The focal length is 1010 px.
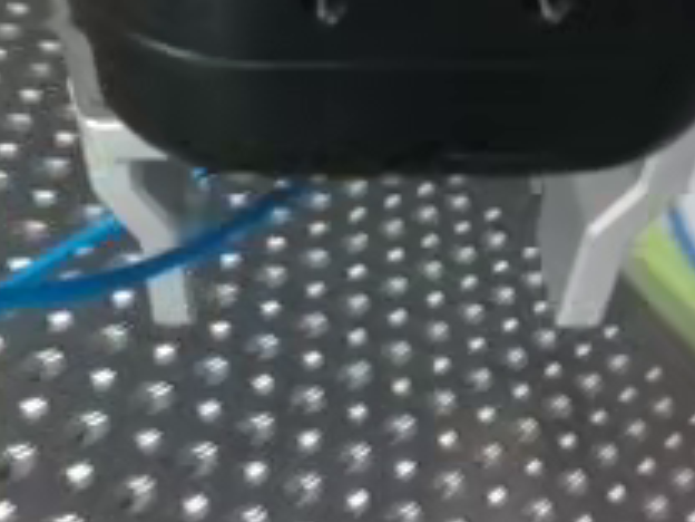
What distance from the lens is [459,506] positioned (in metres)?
0.275

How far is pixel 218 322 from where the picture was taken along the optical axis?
0.281 meters

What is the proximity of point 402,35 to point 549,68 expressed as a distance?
0.043 feet

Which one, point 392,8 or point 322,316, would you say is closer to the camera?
point 392,8

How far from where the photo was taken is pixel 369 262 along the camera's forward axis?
0.329 m

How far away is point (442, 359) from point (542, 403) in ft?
0.115

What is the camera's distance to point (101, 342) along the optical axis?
259 millimetres

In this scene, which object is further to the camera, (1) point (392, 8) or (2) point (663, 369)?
(2) point (663, 369)

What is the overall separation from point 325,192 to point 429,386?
8.0 centimetres

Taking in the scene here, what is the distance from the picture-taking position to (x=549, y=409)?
1.046 ft

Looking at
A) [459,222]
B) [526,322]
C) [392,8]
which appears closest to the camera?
[392,8]

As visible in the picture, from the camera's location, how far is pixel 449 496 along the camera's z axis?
276 millimetres

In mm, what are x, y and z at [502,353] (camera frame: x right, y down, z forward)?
(50, 29, 328)

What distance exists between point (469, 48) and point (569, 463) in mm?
244

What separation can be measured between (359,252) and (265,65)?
0.249 m

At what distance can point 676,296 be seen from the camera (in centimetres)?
40.0

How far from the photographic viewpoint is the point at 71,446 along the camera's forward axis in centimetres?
23.4

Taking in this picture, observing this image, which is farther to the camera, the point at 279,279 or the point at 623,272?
the point at 623,272

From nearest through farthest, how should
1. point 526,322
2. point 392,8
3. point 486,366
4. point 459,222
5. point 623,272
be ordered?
point 392,8 → point 486,366 → point 526,322 → point 459,222 → point 623,272

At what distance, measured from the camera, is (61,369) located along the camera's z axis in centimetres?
24.7

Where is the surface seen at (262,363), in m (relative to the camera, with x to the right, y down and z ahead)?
(-0.023, 0.028, 0.278)

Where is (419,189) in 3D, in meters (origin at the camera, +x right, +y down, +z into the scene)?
(0.026, -0.026, 0.372)
